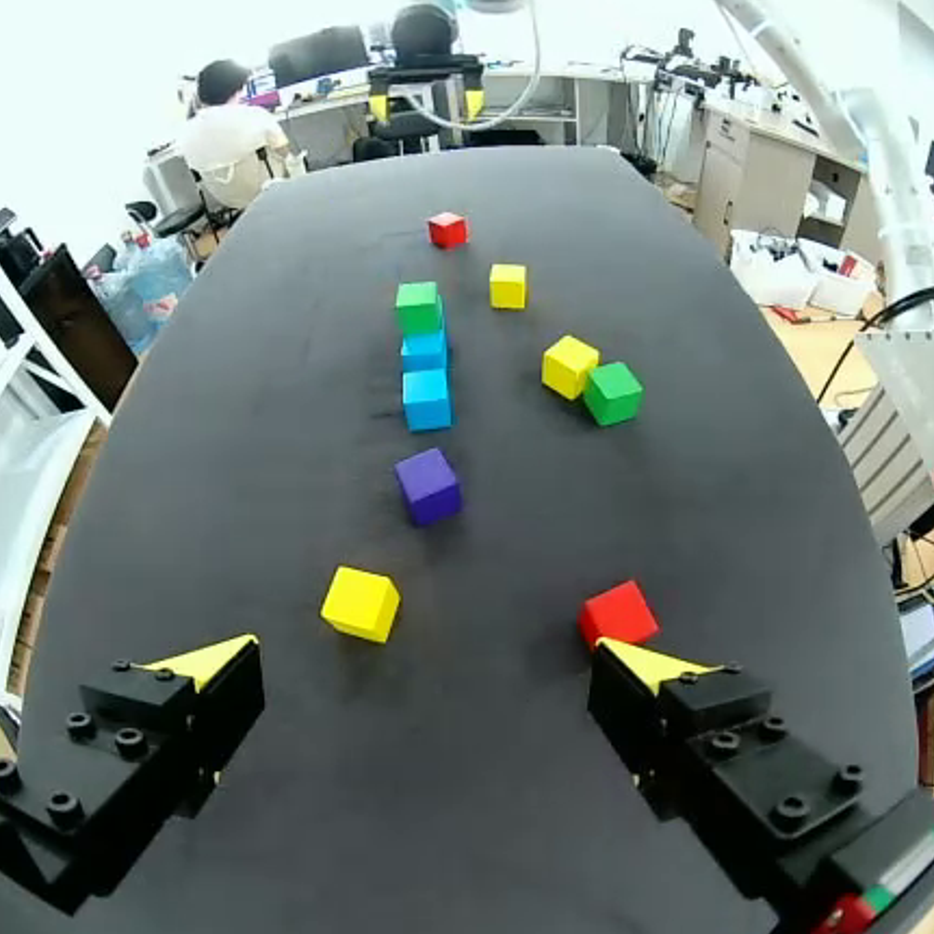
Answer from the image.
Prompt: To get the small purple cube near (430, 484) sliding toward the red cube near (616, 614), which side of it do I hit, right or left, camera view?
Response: left

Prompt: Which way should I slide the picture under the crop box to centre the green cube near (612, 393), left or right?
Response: left

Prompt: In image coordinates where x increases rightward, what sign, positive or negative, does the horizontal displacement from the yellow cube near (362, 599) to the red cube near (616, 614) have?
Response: positive

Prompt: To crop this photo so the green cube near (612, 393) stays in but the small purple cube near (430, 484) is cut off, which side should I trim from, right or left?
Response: left

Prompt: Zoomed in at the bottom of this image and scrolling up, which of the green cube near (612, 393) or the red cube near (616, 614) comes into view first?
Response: the red cube

